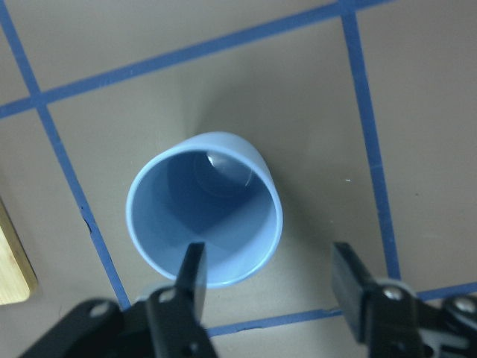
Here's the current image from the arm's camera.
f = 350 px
To fit around the cup, the fingers should spread 7.7 cm.
The cup has a depth from the camera of 27.9 cm.
